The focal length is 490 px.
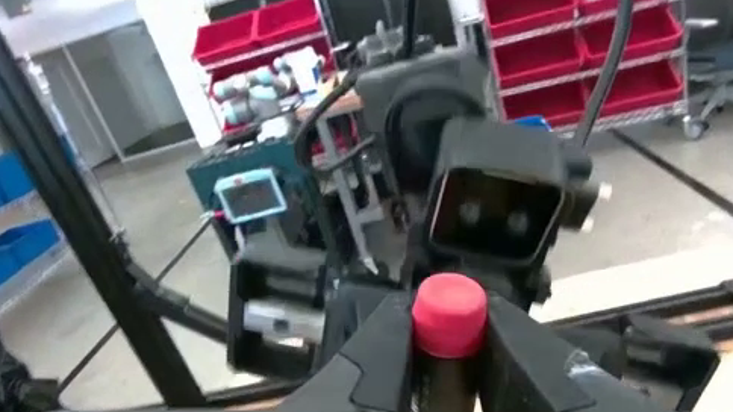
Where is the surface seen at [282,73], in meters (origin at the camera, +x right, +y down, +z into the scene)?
(-0.406, -0.644, 2.442)

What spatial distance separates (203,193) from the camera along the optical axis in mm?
2480

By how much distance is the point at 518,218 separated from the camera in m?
0.176

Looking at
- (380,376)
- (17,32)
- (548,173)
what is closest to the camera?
(380,376)

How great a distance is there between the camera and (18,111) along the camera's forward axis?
0.485 meters

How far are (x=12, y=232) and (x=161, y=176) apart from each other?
1.750 meters

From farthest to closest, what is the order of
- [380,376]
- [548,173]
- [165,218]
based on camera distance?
[165,218] → [548,173] → [380,376]

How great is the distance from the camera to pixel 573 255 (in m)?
2.274

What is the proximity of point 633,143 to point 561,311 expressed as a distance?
3113mm

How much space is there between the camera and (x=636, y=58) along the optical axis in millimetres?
3037

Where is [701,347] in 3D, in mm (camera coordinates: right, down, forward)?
(124, 52, 171)

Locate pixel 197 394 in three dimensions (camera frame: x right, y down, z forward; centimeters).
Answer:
(-21.3, 23.9, 62.2)

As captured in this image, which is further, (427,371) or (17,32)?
(17,32)

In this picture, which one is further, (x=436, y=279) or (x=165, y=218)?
(x=165, y=218)

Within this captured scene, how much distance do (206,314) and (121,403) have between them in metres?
2.170

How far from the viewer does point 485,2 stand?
3.161 metres

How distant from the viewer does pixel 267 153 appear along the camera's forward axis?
2.362m

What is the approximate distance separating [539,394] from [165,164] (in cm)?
618.4

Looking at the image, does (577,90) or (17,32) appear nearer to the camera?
(577,90)

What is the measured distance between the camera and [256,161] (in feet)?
7.823

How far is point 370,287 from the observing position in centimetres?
17.7

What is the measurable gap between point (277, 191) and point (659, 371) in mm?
2285
